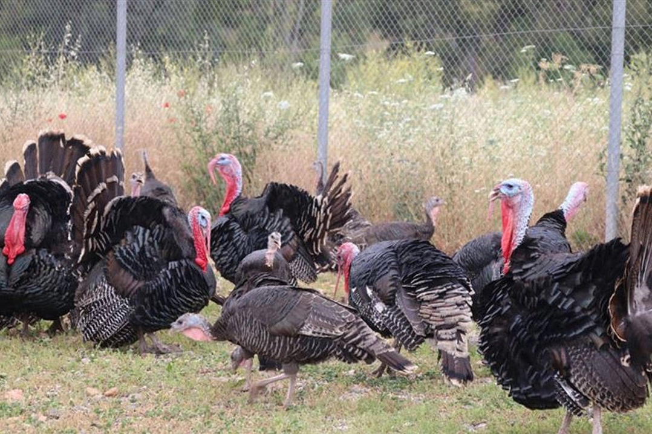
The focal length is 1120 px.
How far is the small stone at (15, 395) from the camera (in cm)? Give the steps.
Edge pixels: (3, 395), (23, 395)
Actual size ≈ 11.1 cm
Size in pixels = 23 - 3 = 20 px
Distance = focal length · actual size / size in pixels = 1120 · 11.1 / 20 = 621.6 cm
